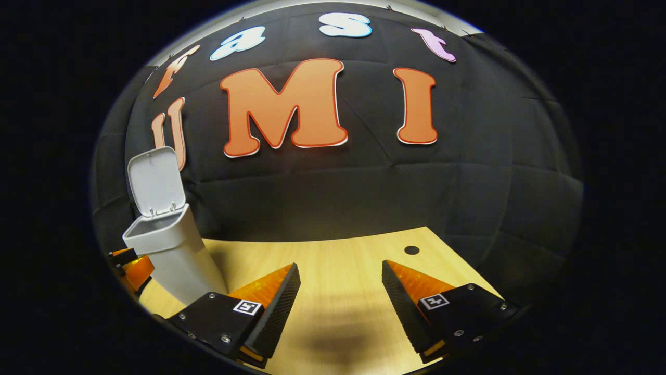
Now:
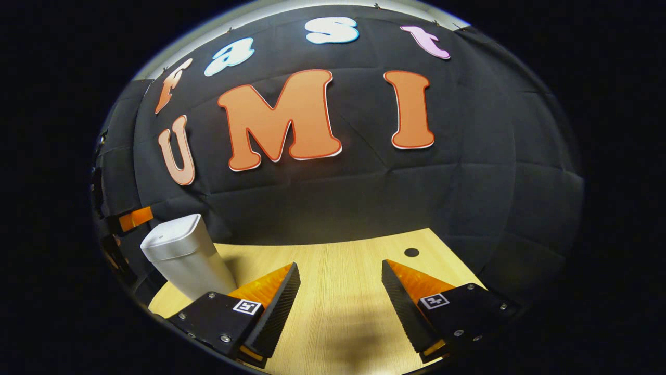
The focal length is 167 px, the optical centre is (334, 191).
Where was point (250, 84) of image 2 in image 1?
[257, 68]
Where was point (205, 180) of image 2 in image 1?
[196, 168]
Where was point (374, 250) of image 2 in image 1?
[373, 248]
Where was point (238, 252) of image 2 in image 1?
[226, 248]
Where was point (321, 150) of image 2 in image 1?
[326, 139]
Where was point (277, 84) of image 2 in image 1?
[286, 69]
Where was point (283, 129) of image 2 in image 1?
[288, 114]
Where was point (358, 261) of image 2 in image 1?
[356, 259]
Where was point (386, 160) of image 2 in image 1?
[390, 154]
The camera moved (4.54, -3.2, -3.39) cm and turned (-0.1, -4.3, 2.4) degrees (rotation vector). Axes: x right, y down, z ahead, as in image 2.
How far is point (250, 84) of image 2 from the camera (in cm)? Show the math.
Same point in image 1: (257, 68)
Lens distortion: too large to triangulate
Depth by eye ≈ 41.4 cm
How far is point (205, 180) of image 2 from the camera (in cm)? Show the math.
Same point in image 1: (196, 168)
Lens distortion: too large to triangulate
Depth by eye ≈ 55.1 cm
